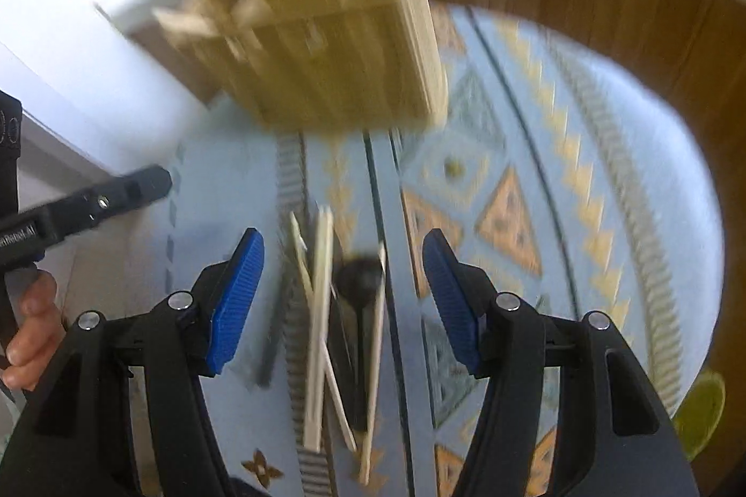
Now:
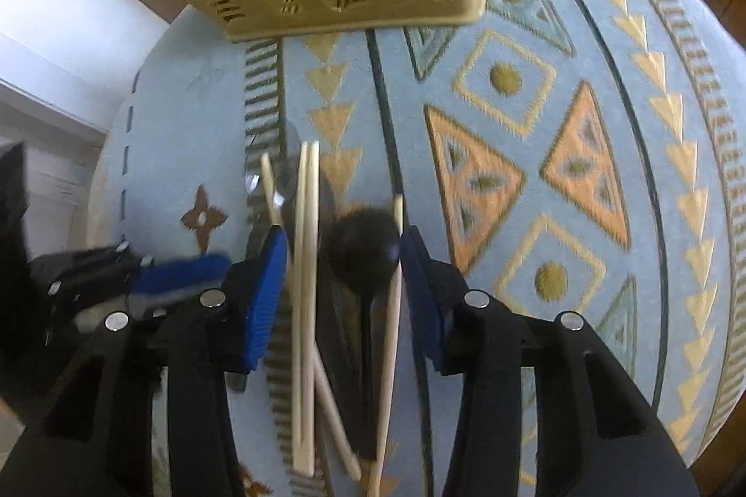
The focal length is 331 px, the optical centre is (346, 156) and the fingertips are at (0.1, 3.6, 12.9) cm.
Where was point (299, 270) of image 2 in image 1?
[317, 295]
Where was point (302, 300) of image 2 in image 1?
[318, 314]
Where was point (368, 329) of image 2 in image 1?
[362, 332]
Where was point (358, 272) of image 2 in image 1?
[355, 294]
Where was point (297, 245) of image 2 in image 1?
[316, 278]
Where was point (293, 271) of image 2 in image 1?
[313, 295]
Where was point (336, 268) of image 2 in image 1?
[341, 291]
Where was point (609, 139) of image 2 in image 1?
[526, 204]
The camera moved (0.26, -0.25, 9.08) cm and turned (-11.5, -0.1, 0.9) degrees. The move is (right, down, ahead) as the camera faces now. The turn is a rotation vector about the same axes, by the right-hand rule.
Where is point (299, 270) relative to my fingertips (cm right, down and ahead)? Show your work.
In image 1: (317, 295)
Lens distortion: too large to triangulate
Depth by eye: about 15.3 cm
Right of the camera: about -2.3 cm
Down from the camera: about 5.5 cm
From the fingertips = (right, down, depth) - fingertips = (-2.3, 5.5, 15.3) - (0.1, 3.6, 12.9) = (-2.4, 1.9, 2.4) cm
Between the fingers? no
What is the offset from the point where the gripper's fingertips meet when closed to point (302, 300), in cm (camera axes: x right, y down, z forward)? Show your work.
In image 1: (318, 314)
Lens distortion: too large to triangulate
Depth by eye: about 15.1 cm
Right of the camera: about -2.2 cm
Down from the camera: about 7.1 cm
From the fingertips = (right, down, depth) - fingertips = (-2.2, 7.1, 15.1) - (0.1, 3.6, 12.9) = (-2.3, 3.5, 2.2) cm
Between the fingers? no
